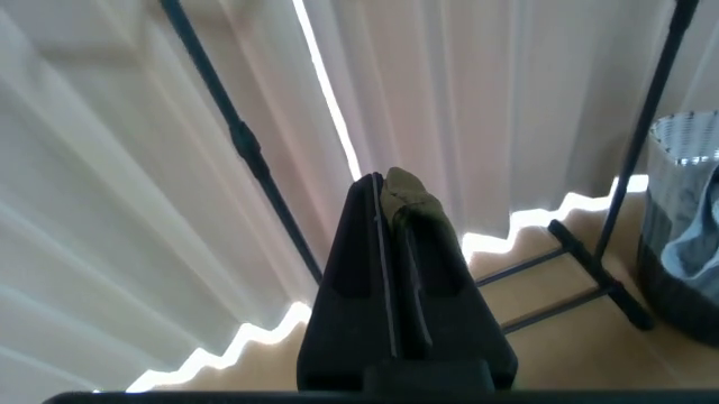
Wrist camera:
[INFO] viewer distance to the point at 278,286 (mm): 1106
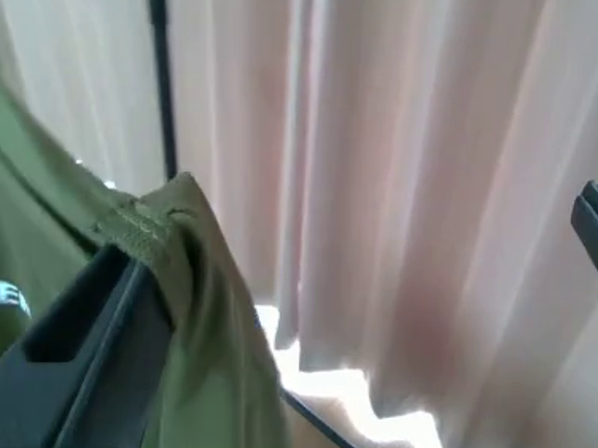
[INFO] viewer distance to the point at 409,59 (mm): 646
